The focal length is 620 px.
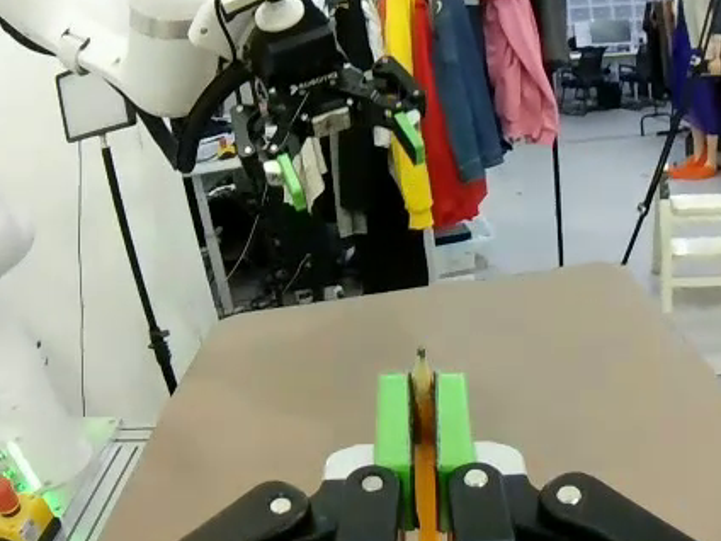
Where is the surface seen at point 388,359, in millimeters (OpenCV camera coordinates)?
(32, 104, 718)

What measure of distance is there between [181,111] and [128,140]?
47.65 inches

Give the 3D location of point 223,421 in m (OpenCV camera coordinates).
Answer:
(-0.151, 0.165, 0.657)

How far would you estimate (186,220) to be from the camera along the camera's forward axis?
2014 millimetres

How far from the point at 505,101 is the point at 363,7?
52.2cm

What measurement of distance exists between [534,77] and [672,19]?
131.64 inches

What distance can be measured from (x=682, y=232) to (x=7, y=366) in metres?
2.839

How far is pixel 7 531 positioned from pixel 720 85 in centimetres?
435.5

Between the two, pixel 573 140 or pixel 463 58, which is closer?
pixel 463 58

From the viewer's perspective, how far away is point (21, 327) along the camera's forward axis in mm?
744

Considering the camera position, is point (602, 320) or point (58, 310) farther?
point (58, 310)

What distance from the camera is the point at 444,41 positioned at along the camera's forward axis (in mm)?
1635

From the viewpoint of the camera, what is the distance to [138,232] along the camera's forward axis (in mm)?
1728

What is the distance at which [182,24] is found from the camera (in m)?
0.509

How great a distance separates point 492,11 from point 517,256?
66.12 inches

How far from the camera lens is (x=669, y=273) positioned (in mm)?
2372

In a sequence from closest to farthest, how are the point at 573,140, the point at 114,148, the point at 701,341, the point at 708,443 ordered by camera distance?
1. the point at 708,443
2. the point at 114,148
3. the point at 701,341
4. the point at 573,140

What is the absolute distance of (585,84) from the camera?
5365 millimetres

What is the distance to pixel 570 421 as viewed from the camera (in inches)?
21.48

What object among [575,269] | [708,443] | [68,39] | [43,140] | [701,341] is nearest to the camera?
[708,443]

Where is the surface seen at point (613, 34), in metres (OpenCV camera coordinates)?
(2.307, -2.173, 5.089)

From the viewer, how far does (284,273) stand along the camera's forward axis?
3.174 meters

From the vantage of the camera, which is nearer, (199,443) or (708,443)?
(708,443)
